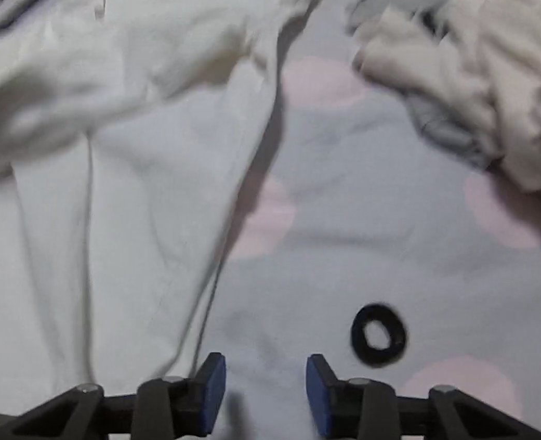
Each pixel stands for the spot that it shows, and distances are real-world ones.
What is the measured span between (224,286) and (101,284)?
73 millimetres

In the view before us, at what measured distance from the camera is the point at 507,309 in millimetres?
196

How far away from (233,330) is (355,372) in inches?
2.64

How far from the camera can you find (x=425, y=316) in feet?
0.66

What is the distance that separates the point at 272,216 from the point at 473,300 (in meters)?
0.13

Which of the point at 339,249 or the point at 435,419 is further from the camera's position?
the point at 339,249

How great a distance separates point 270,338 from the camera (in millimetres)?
195

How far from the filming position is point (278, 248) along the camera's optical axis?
8.74 inches

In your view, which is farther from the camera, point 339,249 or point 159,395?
point 339,249

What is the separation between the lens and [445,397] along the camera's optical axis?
0.08 m

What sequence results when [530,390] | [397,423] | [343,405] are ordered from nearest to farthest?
[397,423], [343,405], [530,390]

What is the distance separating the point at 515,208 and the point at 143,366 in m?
0.25

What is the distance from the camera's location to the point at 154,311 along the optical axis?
197 millimetres

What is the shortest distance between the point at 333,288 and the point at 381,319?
0.03 meters

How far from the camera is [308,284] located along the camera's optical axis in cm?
21.2

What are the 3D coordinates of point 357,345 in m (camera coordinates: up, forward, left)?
(-0.064, 0.190, -0.045)

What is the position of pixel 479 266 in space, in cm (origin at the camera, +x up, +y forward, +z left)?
(-2.5, 21.1, -12.7)

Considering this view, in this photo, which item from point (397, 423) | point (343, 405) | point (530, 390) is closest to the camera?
point (397, 423)

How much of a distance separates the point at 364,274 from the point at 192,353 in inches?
4.12

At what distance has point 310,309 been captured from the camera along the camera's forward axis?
0.20 meters

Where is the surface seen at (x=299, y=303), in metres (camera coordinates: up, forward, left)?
(-0.045, 0.206, -0.016)

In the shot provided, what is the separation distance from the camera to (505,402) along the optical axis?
0.17 metres
